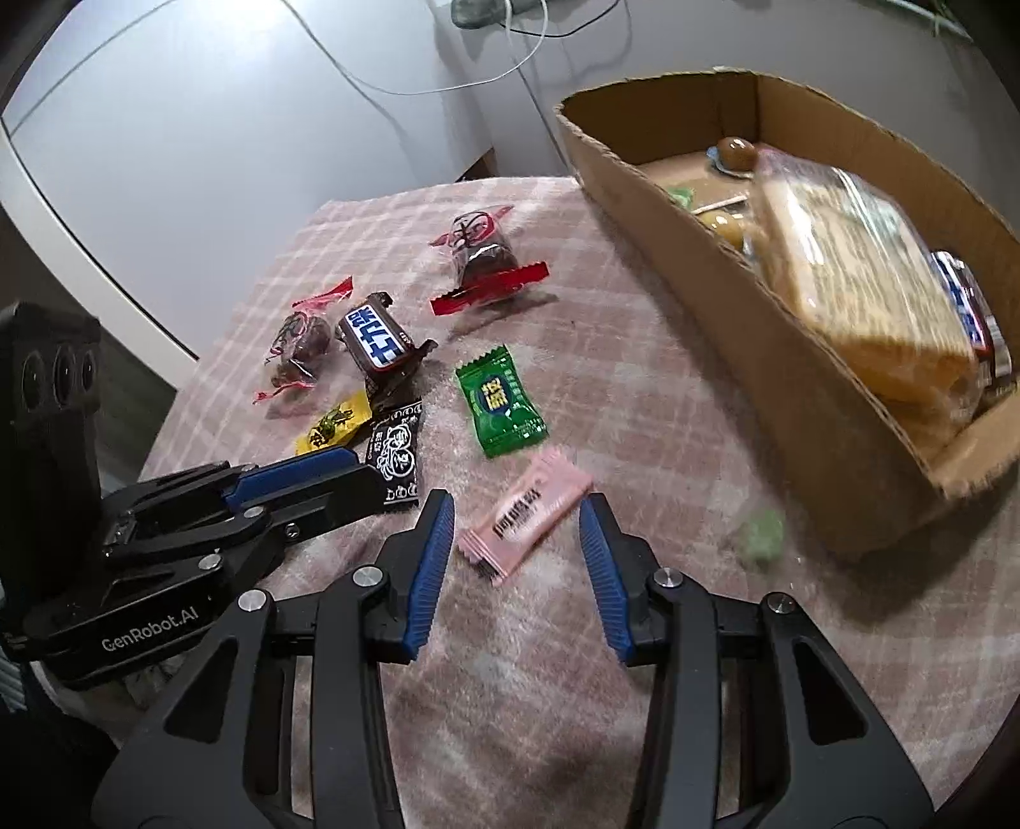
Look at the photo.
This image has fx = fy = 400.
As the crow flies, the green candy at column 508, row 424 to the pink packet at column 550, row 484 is 3cm.
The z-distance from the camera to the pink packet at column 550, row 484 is 13cm.
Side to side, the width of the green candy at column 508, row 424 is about 2cm.
